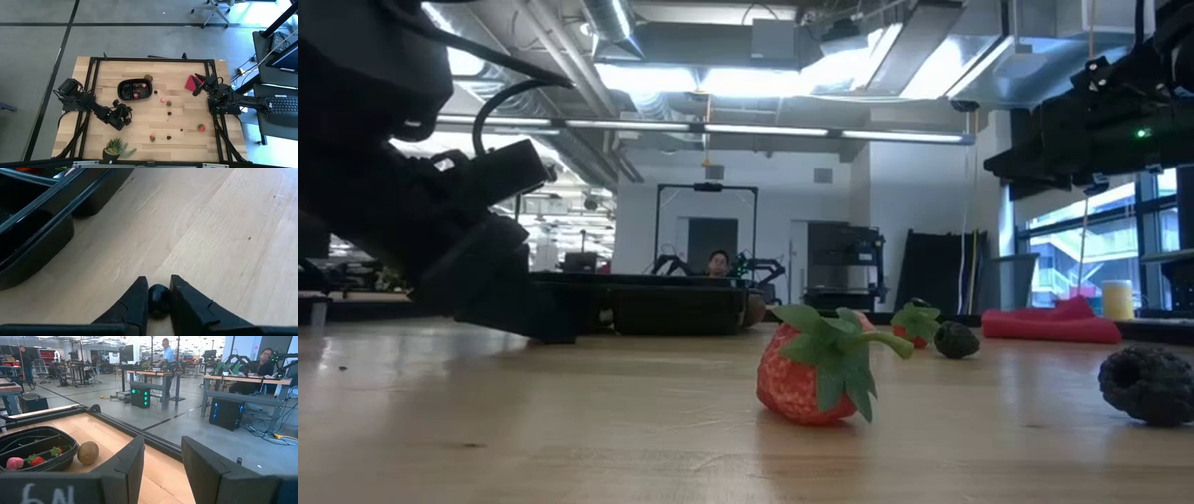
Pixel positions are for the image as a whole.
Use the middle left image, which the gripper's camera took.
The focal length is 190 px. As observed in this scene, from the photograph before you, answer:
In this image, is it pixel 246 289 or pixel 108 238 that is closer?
pixel 246 289

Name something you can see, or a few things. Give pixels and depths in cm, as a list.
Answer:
- small dark berry (158, 301): 9.1 cm

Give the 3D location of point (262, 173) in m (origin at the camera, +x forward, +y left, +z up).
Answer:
(0.136, -0.076, 0.053)

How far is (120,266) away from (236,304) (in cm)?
5.9

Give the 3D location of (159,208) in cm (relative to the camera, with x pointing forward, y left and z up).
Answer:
(12.6, -0.7, 2.8)

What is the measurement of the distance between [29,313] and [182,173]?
0.131 meters

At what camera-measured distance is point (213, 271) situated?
10.1 centimetres

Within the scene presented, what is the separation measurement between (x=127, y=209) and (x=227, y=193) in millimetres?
65

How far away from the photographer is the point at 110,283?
0.101m

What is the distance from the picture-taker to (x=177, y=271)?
10.2cm

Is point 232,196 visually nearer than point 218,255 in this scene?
No

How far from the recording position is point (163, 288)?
95 millimetres

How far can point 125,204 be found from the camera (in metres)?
0.131

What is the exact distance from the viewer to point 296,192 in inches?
4.94

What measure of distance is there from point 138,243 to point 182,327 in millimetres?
57

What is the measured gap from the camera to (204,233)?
0.113 m

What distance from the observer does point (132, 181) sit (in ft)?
0.470
